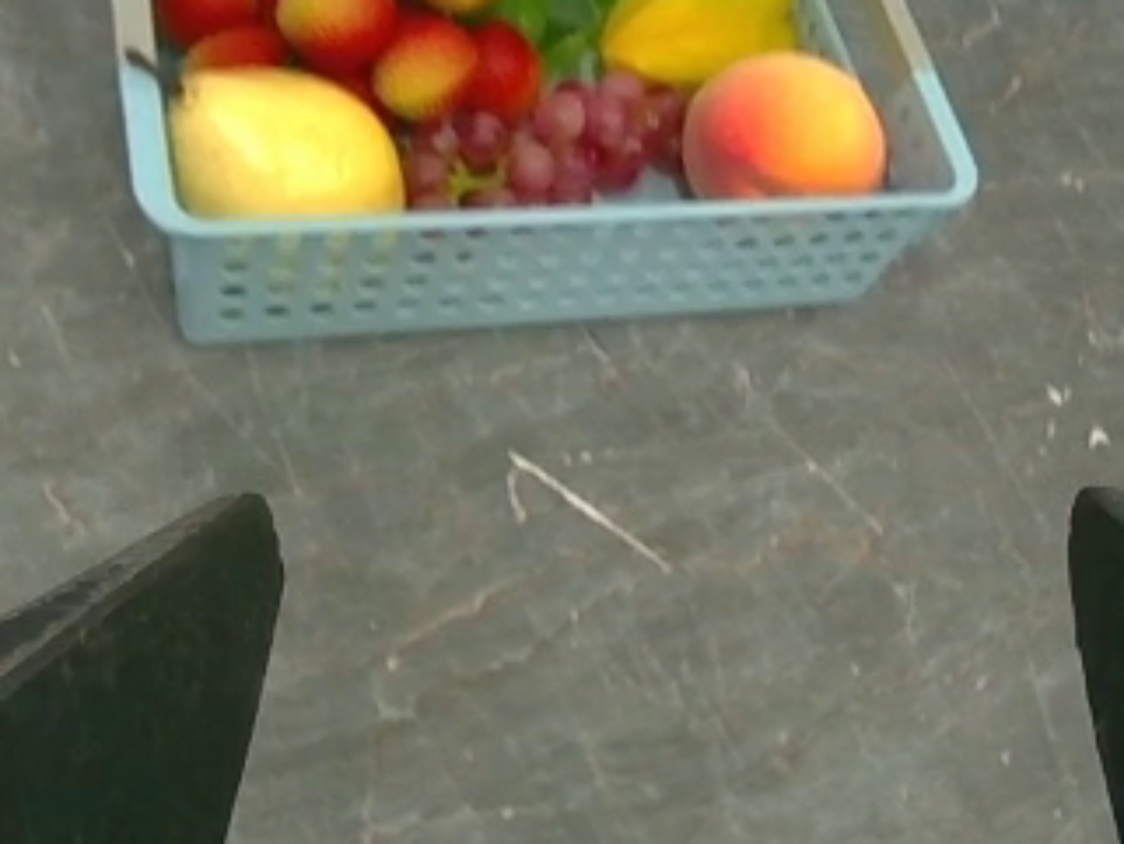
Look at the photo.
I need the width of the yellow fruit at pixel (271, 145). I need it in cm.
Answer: 7.0 centimeters
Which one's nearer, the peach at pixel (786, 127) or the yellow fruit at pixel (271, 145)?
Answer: the yellow fruit
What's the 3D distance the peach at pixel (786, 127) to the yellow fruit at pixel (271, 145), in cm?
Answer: 18.5 centimeters
